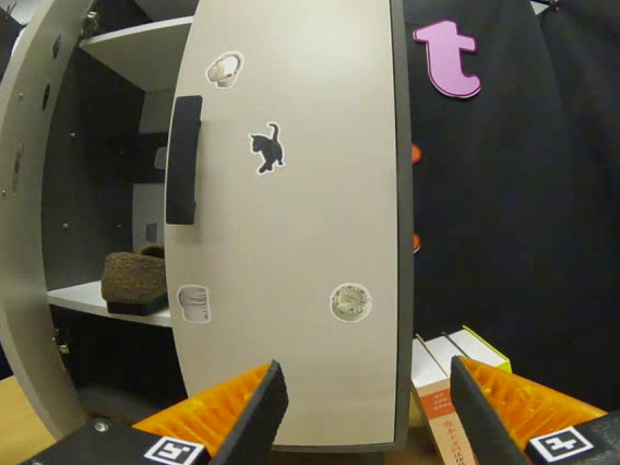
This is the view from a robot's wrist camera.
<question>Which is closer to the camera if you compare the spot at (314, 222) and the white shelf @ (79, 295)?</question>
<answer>spot at (314, 222)</answer>
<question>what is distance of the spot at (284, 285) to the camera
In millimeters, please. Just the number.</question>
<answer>356</answer>
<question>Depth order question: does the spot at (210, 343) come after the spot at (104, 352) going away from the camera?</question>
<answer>no</answer>
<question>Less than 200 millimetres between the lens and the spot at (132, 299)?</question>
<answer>no</answer>
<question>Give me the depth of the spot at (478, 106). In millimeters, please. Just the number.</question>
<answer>906</answer>
